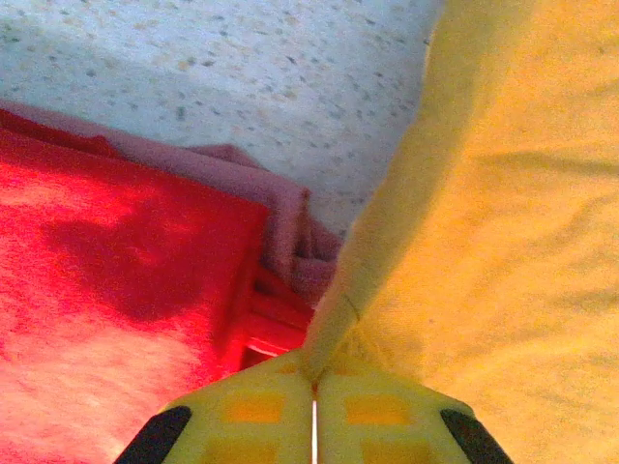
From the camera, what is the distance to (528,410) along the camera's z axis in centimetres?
14.4

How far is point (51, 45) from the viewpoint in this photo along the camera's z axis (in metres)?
0.142

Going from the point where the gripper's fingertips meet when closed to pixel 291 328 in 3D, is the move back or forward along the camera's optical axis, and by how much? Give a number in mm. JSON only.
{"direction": "forward", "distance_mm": 18}

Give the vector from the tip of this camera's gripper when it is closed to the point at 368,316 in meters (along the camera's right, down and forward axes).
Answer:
(0.021, -0.003, 0.046)

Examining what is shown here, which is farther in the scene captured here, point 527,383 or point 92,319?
point 527,383

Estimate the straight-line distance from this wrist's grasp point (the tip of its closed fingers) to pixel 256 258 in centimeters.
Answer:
3.6

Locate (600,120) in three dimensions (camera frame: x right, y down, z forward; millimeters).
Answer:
(101, -39, 130)

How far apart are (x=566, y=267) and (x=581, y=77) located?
6.7 centimetres

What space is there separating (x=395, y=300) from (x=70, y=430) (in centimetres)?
12.0

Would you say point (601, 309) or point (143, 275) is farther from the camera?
point (601, 309)

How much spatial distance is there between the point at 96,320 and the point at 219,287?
3.8cm

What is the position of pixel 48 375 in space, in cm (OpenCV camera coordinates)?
(-8.1, 4.5, 11.6)

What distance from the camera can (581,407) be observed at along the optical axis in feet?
0.467

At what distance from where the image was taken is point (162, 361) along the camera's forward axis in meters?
0.106

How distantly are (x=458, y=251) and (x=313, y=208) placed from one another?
5.6 cm

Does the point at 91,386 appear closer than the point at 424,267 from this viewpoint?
Yes

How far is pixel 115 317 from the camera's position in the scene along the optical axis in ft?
0.346

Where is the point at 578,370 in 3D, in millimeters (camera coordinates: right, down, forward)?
(102, 53, 141)

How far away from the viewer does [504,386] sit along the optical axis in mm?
143

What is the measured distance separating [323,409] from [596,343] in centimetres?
12.9

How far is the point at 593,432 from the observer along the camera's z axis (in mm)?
143

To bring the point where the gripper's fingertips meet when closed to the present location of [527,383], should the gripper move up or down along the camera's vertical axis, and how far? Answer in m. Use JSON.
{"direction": "down", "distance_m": 0.024}

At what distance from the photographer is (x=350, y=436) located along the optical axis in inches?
2.26

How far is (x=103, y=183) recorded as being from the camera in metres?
0.104

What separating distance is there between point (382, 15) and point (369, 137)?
43 millimetres
